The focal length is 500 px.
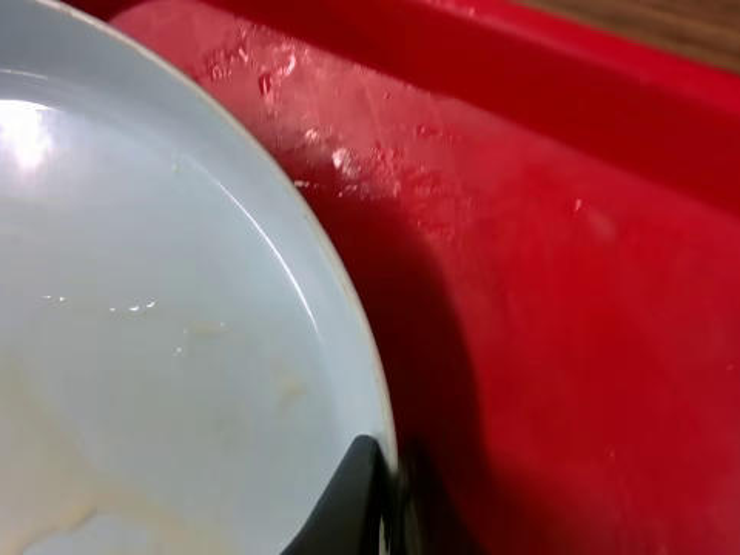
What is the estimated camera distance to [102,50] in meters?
0.107

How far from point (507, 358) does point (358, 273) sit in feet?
0.115

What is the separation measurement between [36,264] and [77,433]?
0.041m

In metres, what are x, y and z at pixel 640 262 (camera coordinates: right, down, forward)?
(0.048, -0.003, 0.087)

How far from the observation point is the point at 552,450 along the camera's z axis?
92mm

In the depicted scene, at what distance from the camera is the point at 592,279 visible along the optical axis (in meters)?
0.090

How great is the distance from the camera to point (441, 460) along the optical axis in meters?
0.099

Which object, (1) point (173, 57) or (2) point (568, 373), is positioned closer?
(2) point (568, 373)

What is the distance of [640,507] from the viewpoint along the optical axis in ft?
0.283

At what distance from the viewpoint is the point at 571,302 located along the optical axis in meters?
0.091

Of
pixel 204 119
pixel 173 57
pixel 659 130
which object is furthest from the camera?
pixel 173 57

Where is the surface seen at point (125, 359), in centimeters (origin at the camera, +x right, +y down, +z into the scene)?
(-5.5, 1.9, 11.5)

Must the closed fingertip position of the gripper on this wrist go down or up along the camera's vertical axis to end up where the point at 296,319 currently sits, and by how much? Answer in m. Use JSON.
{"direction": "up", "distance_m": 0.026}

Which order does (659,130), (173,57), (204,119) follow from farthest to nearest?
(173,57), (204,119), (659,130)

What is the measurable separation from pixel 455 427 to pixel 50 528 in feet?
0.306

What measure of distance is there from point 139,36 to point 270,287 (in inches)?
3.00

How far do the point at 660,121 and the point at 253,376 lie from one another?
0.091 m

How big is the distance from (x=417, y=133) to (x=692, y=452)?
7.8 centimetres

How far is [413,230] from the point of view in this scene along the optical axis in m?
0.102

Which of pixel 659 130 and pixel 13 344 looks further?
pixel 13 344

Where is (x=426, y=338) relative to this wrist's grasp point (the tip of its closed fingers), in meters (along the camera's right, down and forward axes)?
(0.008, -0.022, 0.006)

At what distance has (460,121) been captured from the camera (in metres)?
0.099

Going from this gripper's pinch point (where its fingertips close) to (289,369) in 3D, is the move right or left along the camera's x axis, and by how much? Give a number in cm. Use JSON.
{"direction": "left", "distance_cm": 2.0}

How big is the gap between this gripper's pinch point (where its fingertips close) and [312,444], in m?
0.017

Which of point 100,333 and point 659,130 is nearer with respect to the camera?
point 659,130

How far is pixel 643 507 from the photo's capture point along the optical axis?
86mm

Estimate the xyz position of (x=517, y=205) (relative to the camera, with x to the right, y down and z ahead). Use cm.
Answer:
(2.8, -1.4, 9.5)
